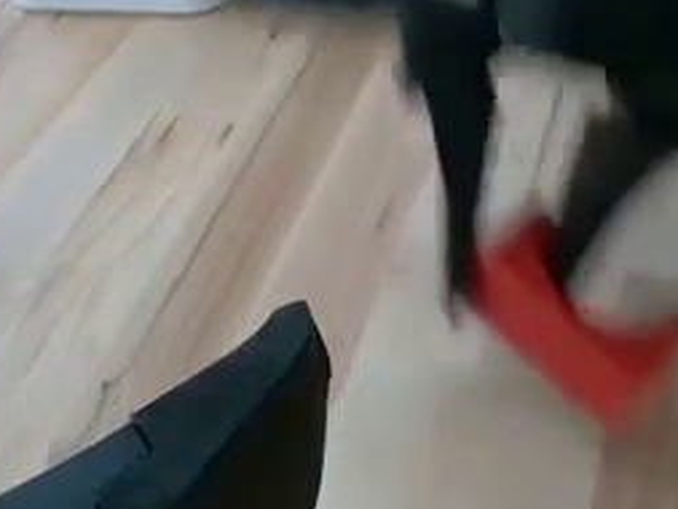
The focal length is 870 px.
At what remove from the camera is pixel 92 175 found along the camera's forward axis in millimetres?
381

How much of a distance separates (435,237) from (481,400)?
0.247 ft

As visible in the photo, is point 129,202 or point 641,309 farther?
point 129,202

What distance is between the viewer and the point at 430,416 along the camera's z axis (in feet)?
0.937

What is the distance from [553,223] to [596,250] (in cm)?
1.6

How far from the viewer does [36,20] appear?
0.469 meters

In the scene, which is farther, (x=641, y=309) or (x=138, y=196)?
(x=138, y=196)

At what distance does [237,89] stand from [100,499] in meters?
0.362

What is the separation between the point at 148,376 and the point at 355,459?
3.13 inches

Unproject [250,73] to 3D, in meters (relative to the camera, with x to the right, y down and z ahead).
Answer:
(-0.041, -0.087, 0.419)

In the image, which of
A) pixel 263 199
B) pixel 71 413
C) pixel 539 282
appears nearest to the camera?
pixel 539 282

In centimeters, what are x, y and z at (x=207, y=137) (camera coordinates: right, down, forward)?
(-5.6, -5.2, 39.0)

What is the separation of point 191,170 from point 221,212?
0.031 metres

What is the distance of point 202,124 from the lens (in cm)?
39.8

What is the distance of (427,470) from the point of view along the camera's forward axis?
0.274m

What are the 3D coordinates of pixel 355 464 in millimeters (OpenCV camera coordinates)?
(6, 66, 277)

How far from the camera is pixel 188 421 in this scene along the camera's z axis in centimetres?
7.7

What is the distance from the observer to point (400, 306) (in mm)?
316

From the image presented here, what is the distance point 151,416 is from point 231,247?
0.878 feet

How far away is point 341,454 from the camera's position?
0.921ft

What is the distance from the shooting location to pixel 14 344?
1.066 feet

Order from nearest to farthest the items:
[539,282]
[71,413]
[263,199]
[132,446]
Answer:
1. [132,446]
2. [539,282]
3. [71,413]
4. [263,199]

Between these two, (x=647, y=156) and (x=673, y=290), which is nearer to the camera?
(x=647, y=156)
